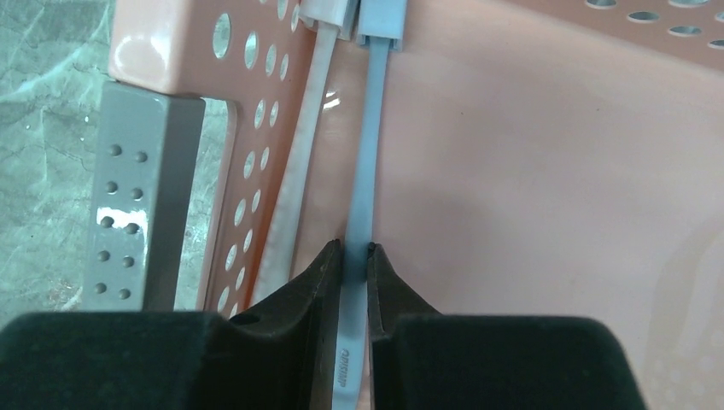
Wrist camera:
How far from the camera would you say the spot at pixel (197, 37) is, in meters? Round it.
Depth: 0.06 m.
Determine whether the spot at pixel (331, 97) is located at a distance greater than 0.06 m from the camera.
yes
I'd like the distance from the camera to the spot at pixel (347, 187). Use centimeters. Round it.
Around 15 cm.
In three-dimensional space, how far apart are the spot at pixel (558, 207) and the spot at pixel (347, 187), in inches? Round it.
Around 3 in, point to point.
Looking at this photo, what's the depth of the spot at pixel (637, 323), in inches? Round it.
Looks like 7 in.
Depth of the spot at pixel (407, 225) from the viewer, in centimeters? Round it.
Somewhere near 15 cm.
